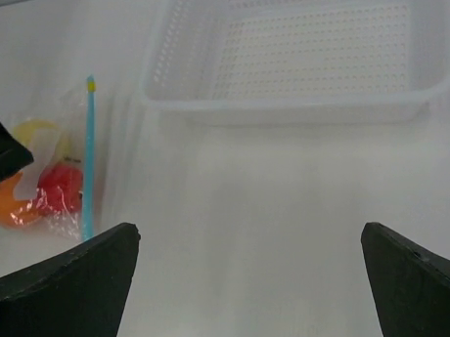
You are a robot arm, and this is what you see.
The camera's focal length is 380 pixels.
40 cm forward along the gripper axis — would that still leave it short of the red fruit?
no
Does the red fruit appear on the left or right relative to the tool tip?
Left.
